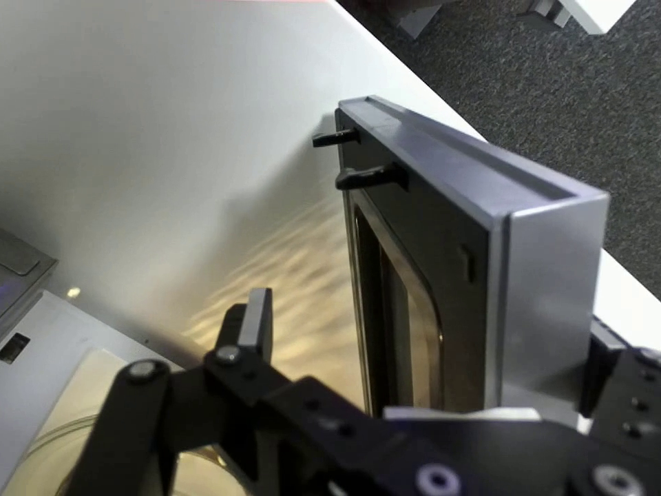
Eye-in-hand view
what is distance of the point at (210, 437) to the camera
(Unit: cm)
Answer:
Looks like 11.3 cm.
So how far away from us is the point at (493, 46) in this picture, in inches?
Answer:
I'd estimate 49.5 in.
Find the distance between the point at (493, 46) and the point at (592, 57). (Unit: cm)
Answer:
Roughly 28.4 cm.
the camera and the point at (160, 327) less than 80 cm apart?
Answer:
Yes.
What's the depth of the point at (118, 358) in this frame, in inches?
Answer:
It's about 13.9 in away.
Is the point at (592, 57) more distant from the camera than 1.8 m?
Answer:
No.
